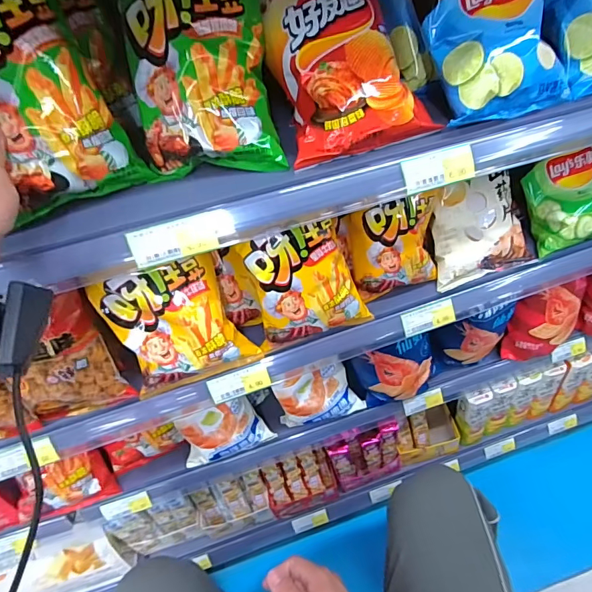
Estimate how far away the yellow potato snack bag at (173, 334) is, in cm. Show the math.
Endpoints: (87, 299), (213, 258)
Actual size ≈ 17.1 cm
Size in the image = sqrt((213 - 87)^2 + (299 - 258)^2) = 133 px
Focal length ≈ 420 px
Distance from the camera = focal length * actual size / size in the image = 420 * 17.1 / 133 = 54.0 cm
